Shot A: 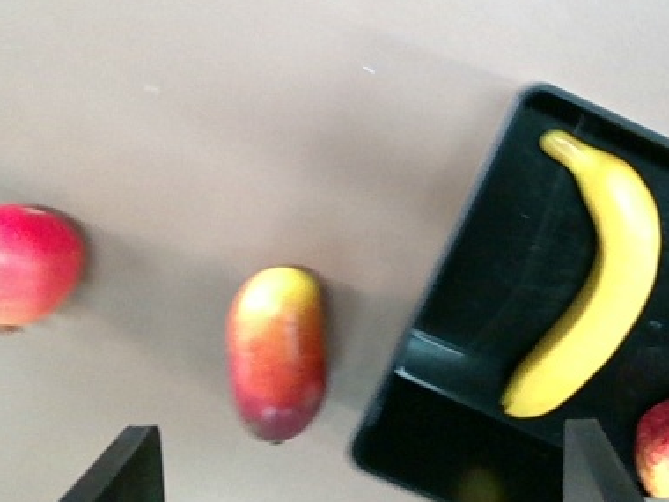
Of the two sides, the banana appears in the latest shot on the right.
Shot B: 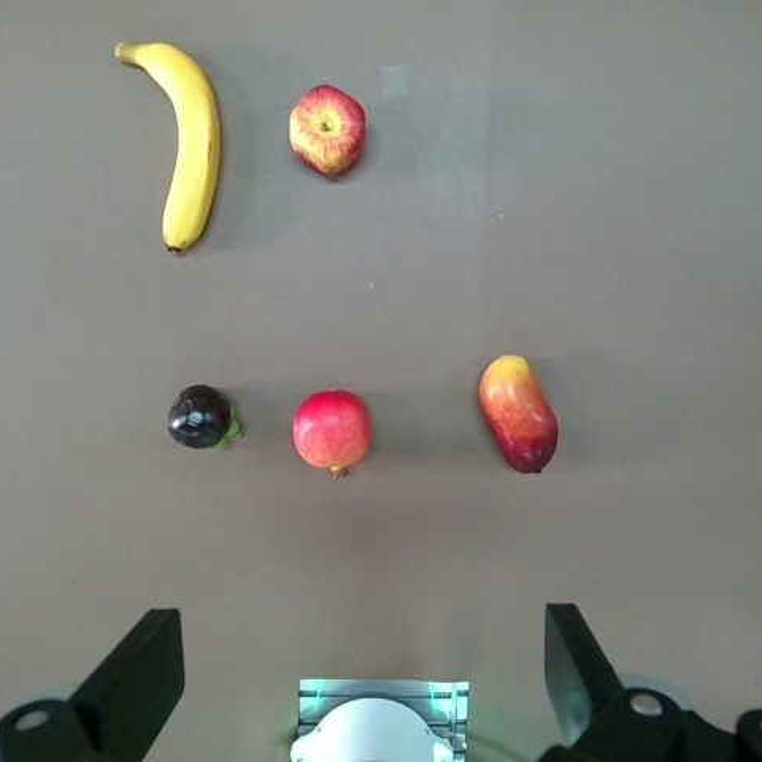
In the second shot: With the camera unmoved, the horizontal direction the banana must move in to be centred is right.
